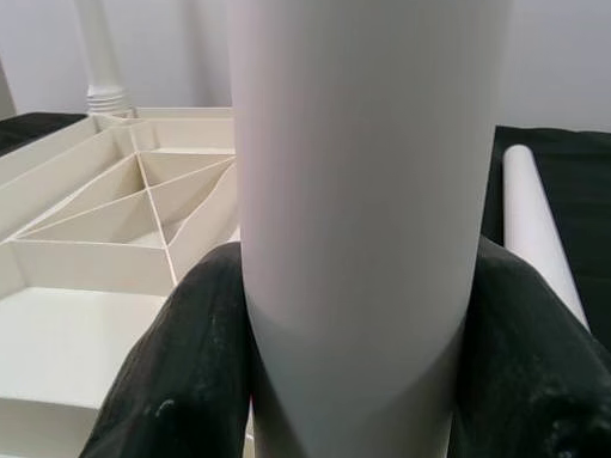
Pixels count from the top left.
Q: What's the straight distance from the spot at (x=519, y=347) over to the spot at (x=457, y=365)? (Unit: millimetres) Just the number.
A: 14
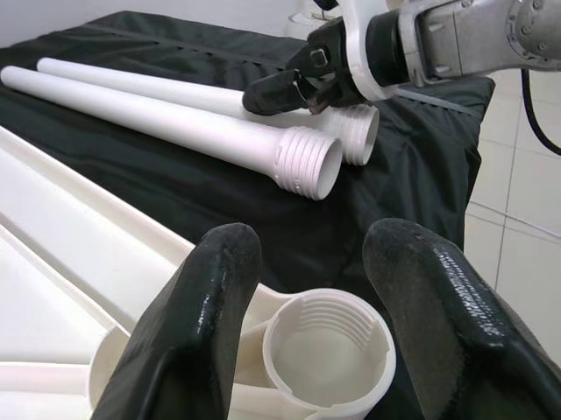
Q: What's the straight distance from the spot at (x=369, y=311) over to the spot at (x=202, y=218)? (Unit: millimetres) Just the number.
A: 149
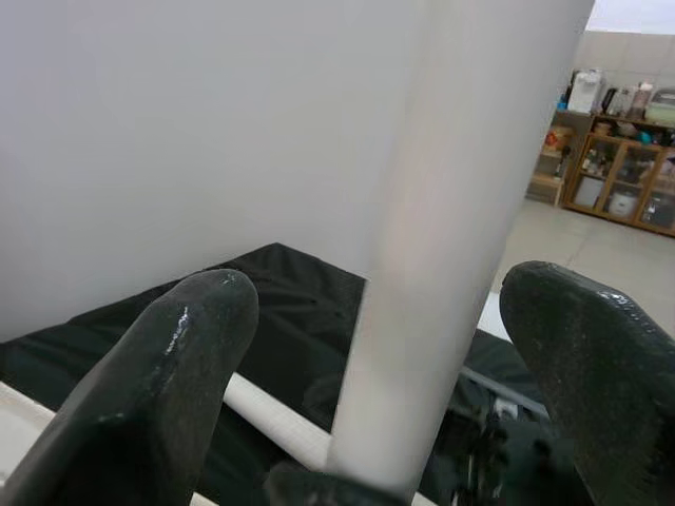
Q: What's the straight distance from the spot at (x=156, y=343) over to the spot at (x=244, y=250)? (Unit: millimetres) Just the number.
A: 710
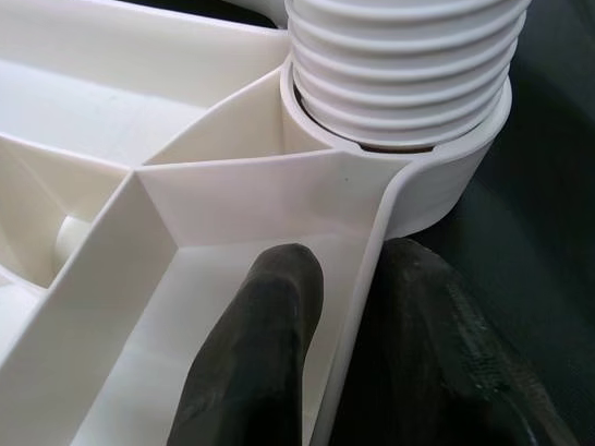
Q: What's the straight distance from the spot at (x=243, y=309) over to the spot at (x=173, y=213)? (Unit: millimetres) Just the number.
A: 66
